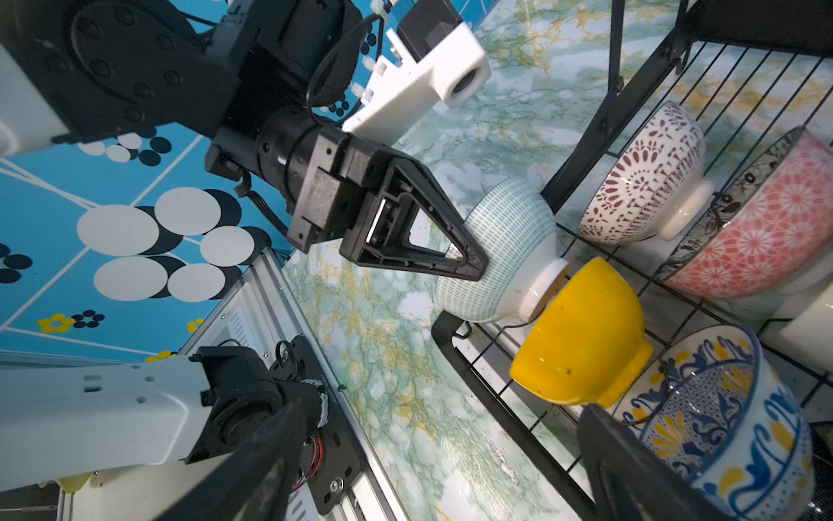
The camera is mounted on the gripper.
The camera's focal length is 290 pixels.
- If you stood behind the camera looking the way it points, which hand would be on the side of the yellow bowl seen at (585, 351): right or left?
- right
- If the robot grabbed at the view's centre and missed the pink-red bowl seen at (765, 226), on which side of the pink-red bowl seen at (765, 226) did that attempt land, right or left?
- left
